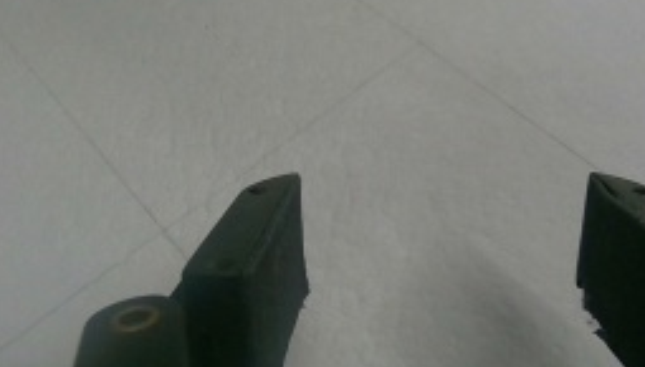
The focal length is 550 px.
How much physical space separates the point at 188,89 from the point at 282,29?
0.116 feet

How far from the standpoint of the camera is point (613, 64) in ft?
0.513

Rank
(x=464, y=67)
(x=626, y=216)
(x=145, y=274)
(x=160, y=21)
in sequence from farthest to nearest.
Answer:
(x=160, y=21)
(x=464, y=67)
(x=145, y=274)
(x=626, y=216)

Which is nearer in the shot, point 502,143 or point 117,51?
point 502,143

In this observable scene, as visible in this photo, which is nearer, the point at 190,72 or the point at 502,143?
the point at 502,143

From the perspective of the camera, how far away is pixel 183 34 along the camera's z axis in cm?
18.3

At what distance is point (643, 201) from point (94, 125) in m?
0.146

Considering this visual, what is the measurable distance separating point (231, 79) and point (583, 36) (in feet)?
0.359

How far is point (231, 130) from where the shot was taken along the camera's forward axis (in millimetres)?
160

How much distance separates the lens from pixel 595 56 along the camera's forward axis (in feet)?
0.520

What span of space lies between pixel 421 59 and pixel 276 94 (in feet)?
0.147

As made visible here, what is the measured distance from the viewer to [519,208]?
136mm

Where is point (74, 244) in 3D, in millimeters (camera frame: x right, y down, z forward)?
(-62, 15, 148)

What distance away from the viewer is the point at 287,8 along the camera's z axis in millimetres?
184

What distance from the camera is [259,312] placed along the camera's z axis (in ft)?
0.245

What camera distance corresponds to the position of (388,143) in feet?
0.498

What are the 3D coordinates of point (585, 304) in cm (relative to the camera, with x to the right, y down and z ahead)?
(4.6, 2.1, 9.0)

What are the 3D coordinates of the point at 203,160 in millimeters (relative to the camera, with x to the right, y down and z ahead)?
(-32, -6, 156)

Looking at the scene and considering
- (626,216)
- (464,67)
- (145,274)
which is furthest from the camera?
(464,67)

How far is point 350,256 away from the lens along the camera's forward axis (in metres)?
0.136

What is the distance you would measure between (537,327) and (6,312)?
0.411 ft

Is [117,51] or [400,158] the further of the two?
[117,51]

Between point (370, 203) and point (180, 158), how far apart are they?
5.5 centimetres
